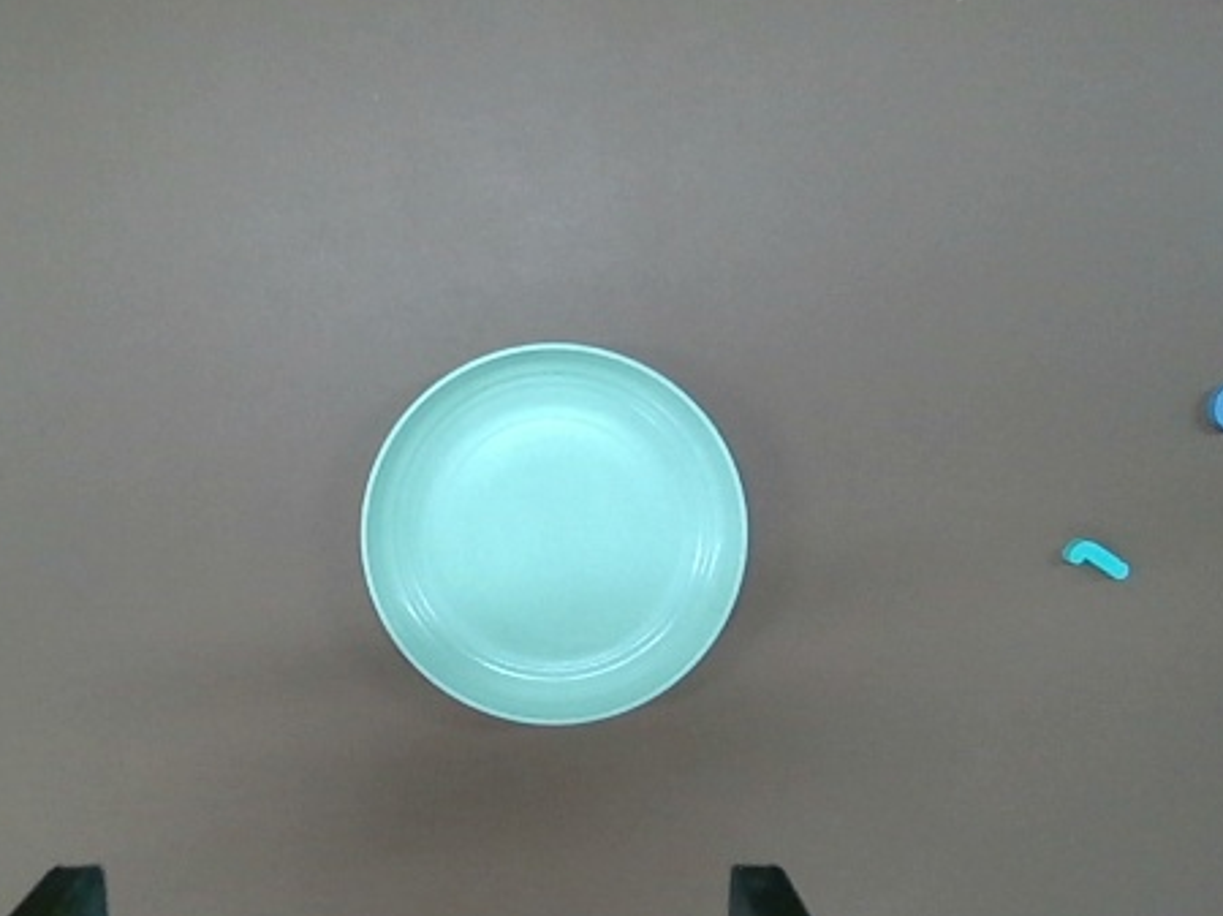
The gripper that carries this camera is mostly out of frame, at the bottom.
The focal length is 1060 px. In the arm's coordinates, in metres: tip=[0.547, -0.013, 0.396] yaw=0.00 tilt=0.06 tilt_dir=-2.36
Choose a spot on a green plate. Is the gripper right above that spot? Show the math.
Green plate: pixel (553, 504)
Where the gripper would land: (499, 510)
Error right in the image ≈ 0.028 m
Error up in the image ≈ 0.003 m
Image right, in the arm's axes = (cos(yaw), sin(yaw)) = (cos(0.00), sin(0.00)) = (1.000, 0.000)
Image up, in the arm's axes = (-sin(yaw), cos(yaw)) = (0.000, 1.000)
Move = error right × image right + error up × image up = 0.028 × (1.000, 0.000) + 0.003 × (0.000, 1.000) = (0.028, 0.003) m
Goal = tip + move = (0.547, -0.013) + (0.028, 0.003) = (0.575, -0.010) m
Length of the move = √(0.028² + 0.003²) = 0.028 m
Lined up (within 0.02 m)? 0.028 ≥ 0.02, so no
